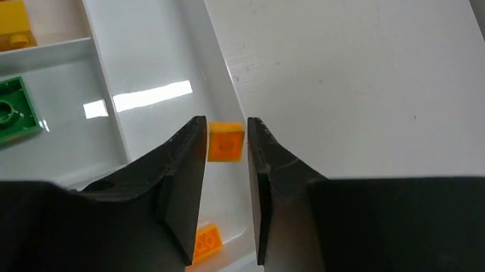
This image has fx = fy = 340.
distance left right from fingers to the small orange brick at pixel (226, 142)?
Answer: left 2 mm
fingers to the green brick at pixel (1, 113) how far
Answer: roughly 137 mm
